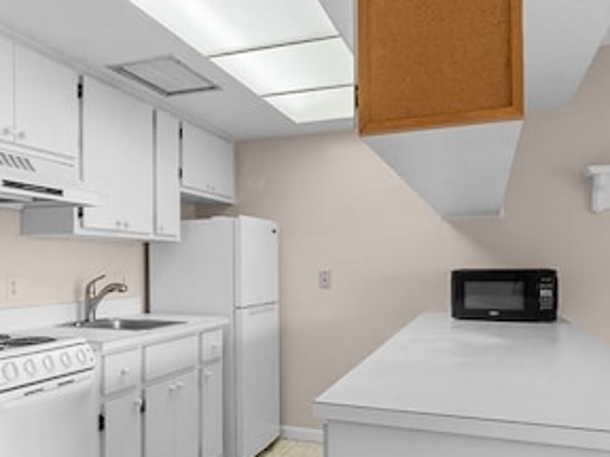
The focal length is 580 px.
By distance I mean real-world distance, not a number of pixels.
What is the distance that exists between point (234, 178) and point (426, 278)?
62.0 inches

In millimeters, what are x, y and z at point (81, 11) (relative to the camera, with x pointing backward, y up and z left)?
(-2191, 818, 858)

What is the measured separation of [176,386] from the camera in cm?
279

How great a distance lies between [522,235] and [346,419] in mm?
2743

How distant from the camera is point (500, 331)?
2498 mm

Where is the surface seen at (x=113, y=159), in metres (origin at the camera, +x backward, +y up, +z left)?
(-2.92, 0.35, 1.00)

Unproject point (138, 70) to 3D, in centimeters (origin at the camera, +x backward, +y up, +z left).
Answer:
(-282, 76, 82)

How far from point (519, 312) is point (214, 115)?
6.87 ft

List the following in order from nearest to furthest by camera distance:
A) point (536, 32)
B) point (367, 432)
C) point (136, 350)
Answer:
point (367, 432), point (536, 32), point (136, 350)

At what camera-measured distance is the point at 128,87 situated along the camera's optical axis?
119 inches

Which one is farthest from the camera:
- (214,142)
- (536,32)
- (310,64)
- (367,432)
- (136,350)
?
(214,142)

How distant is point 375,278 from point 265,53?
1.74 metres

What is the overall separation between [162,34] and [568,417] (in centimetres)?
209

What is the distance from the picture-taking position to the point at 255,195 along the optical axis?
427cm

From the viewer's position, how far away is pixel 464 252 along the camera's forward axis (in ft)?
12.1

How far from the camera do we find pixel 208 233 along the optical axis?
3536 mm

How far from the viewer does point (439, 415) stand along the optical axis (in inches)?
39.8

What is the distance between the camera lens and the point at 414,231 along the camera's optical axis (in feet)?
12.6

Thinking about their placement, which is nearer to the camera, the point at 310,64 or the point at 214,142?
the point at 310,64

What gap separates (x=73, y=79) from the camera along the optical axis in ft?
8.70

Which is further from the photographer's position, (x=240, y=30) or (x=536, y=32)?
(x=240, y=30)

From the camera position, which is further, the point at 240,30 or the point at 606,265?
the point at 606,265

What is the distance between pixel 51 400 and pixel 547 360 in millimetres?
1595
